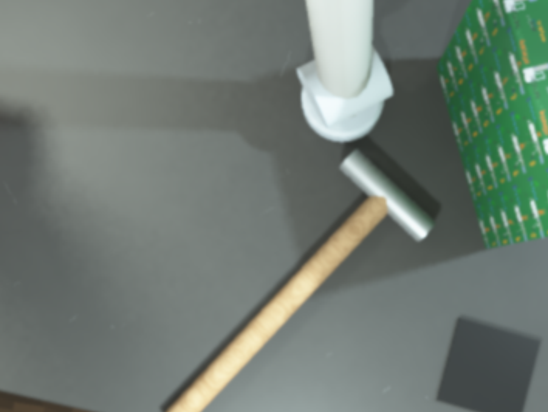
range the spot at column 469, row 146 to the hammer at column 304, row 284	21 cm
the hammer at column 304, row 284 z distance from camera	82 cm
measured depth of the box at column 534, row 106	56 cm
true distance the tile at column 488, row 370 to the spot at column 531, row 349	5 cm
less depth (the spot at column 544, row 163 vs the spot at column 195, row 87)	The spot at column 544, row 163
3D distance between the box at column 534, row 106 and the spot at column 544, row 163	4 cm
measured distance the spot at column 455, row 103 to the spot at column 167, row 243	32 cm
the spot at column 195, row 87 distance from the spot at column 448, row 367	39 cm
